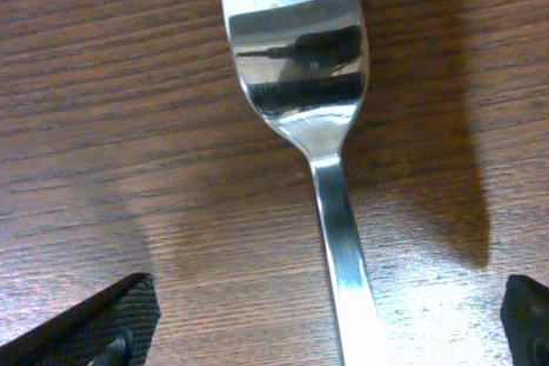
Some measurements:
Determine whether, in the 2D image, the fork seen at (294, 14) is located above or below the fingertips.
above

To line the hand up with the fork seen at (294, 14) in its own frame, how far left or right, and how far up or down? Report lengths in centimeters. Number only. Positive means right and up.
[-0.6, 6.5]

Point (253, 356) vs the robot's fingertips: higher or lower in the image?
lower

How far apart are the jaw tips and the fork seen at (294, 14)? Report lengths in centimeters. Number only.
6.5

